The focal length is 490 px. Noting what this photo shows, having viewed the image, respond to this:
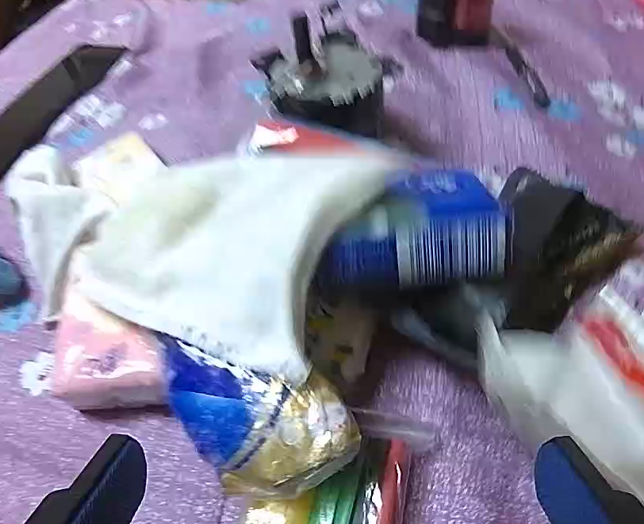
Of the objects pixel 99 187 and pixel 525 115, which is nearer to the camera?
pixel 99 187

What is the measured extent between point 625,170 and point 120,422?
11.86 inches

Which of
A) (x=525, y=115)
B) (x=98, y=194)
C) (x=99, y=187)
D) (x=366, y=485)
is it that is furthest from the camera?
(x=525, y=115)

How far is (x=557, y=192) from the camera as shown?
0.183 meters

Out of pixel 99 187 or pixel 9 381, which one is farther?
pixel 99 187

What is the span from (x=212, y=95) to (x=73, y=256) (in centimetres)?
16.0

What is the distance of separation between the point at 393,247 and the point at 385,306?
3.0 centimetres

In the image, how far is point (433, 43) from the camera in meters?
0.331

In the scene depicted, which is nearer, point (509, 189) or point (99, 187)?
point (509, 189)

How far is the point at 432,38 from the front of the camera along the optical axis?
1.076 feet

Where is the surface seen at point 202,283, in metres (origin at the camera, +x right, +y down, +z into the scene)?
(-0.039, 0.007, 0.155)

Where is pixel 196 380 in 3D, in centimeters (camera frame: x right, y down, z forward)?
(-3.9, 3.6, 14.5)

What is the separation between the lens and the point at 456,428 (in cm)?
17.1

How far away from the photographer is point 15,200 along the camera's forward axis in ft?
0.711

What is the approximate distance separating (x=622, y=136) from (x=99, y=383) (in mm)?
326

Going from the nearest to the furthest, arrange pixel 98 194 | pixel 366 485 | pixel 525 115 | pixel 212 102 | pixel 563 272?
pixel 366 485, pixel 563 272, pixel 98 194, pixel 525 115, pixel 212 102

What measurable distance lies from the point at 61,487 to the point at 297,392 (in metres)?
0.116

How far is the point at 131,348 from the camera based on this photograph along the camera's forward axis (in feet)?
0.567

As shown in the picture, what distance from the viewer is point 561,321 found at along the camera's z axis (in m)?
0.193

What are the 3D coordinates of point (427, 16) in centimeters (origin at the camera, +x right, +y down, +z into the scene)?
(7.5, -18.0, 31.7)

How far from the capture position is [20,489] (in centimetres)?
16.2

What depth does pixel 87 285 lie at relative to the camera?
179 mm

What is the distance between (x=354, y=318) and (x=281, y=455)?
0.196 ft
